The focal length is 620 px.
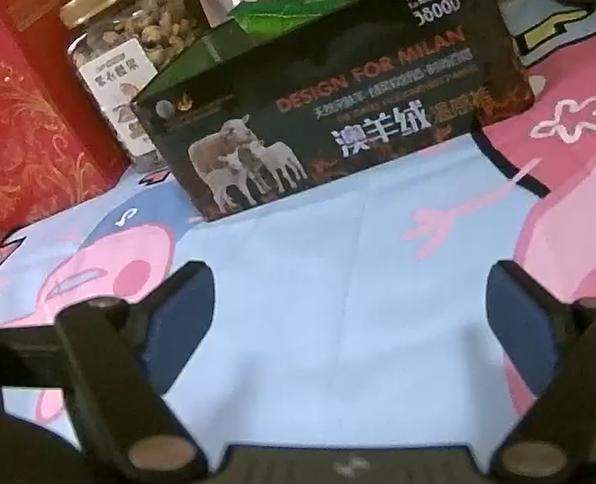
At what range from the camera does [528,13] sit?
386 millimetres

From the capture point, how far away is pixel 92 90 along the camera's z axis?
0.467 m

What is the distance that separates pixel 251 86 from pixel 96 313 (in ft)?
0.747

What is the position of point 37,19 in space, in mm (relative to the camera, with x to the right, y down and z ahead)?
(-225, -178, 475)

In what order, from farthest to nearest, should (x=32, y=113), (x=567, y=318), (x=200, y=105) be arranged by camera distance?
(x=32, y=113), (x=200, y=105), (x=567, y=318)

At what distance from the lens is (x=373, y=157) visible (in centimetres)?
31.7

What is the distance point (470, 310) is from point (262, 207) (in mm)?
165

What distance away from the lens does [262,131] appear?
12.64 inches

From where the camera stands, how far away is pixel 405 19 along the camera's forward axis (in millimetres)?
270

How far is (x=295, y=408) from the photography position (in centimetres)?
21.6

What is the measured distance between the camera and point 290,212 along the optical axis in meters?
0.325

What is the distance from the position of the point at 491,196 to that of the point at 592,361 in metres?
0.181

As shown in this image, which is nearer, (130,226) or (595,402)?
(595,402)

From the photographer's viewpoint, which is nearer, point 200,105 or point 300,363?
point 300,363

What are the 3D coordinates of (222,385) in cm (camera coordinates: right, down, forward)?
(-3.0, 5.8, 24.4)

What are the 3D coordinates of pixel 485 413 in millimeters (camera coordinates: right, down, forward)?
(54, 52, 174)

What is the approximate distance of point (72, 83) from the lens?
503 millimetres

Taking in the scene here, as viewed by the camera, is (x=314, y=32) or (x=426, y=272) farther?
(x=314, y=32)

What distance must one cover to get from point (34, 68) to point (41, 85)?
1.5cm

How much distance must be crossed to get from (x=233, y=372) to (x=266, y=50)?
15.2 centimetres

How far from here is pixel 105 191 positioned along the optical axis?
525 millimetres

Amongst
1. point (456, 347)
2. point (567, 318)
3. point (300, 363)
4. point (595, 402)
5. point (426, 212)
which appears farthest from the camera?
point (426, 212)

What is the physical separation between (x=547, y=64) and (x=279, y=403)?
0.225 m
